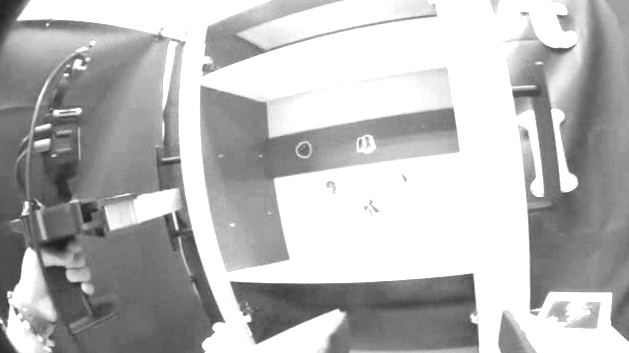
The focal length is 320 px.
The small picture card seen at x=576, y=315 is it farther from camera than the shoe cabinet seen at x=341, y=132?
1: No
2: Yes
1
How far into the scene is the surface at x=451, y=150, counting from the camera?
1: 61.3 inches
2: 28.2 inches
2
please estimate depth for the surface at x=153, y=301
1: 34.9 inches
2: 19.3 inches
1
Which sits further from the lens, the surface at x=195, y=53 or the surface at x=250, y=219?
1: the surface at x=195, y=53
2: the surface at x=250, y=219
2
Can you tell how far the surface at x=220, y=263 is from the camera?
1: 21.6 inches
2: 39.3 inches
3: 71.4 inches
1
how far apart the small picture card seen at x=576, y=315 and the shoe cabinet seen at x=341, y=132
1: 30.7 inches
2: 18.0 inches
1
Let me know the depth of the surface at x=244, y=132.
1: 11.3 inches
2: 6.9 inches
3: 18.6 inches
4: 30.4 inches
4
